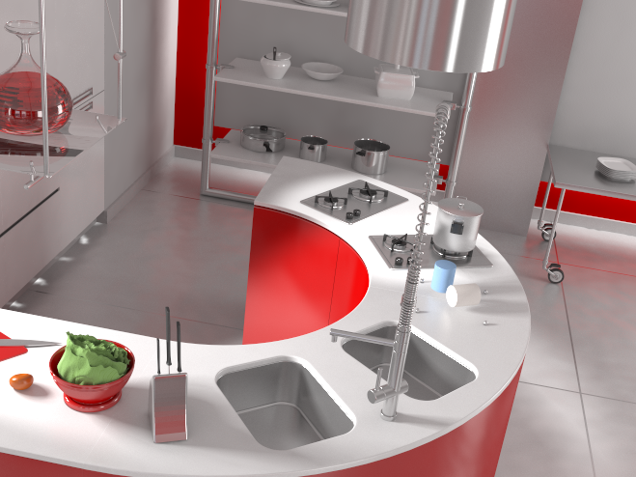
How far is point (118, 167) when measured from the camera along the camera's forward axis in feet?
18.0

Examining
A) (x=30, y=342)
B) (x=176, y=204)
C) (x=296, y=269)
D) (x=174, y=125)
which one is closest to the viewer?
(x=30, y=342)

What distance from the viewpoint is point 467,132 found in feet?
18.7

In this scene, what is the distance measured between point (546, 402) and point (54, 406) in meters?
2.59

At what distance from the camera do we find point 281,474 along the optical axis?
7.37 ft

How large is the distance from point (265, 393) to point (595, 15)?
12.2 ft

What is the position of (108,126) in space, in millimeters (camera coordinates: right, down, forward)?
(-550, -293, 2273)

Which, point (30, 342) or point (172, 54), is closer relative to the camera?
point (30, 342)

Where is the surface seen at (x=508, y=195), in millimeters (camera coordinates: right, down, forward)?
(1307, -295, 5836)

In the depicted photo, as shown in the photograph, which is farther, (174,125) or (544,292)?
(174,125)

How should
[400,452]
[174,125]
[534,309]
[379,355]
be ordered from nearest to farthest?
[400,452], [379,355], [534,309], [174,125]

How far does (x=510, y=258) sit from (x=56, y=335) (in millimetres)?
3569

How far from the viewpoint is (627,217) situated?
6.13 metres

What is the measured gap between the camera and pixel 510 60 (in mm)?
5458

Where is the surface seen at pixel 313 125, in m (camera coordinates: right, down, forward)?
(-0.03, -0.79, 5.95)

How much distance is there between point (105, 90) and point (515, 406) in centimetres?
292

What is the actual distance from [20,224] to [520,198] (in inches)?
128

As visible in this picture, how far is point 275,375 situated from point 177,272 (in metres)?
2.30

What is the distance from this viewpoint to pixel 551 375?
440 centimetres

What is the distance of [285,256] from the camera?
387cm

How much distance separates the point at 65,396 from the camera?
2.41 metres

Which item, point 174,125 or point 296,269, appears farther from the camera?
point 174,125

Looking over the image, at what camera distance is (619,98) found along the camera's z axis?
5.50 meters
